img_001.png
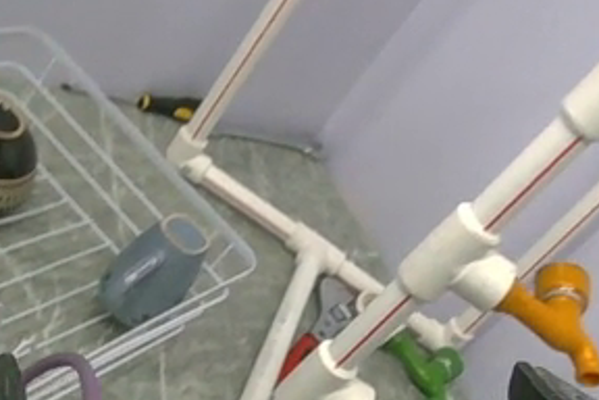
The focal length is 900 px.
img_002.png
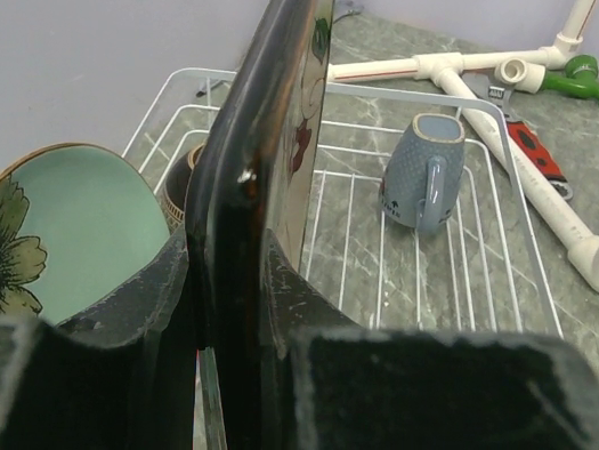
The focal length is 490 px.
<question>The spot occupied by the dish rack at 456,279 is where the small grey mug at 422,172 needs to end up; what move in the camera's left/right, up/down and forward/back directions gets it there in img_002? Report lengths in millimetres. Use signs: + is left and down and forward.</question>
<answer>[-40, +94, +26]</answer>
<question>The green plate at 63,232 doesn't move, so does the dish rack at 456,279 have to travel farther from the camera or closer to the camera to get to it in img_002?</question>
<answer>closer</answer>
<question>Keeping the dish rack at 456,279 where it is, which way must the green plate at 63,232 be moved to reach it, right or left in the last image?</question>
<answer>right</answer>
